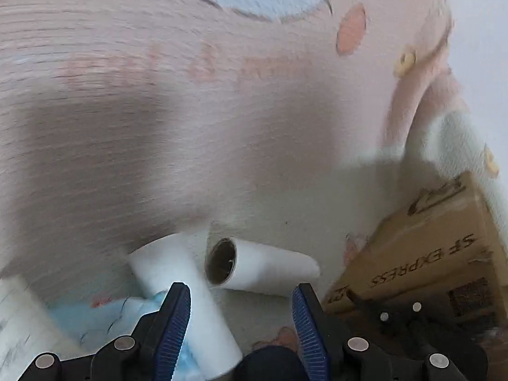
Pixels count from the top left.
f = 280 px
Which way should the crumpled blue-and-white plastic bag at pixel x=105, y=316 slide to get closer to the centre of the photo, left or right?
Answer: Right.
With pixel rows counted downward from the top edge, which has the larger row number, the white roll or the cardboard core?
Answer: The white roll.
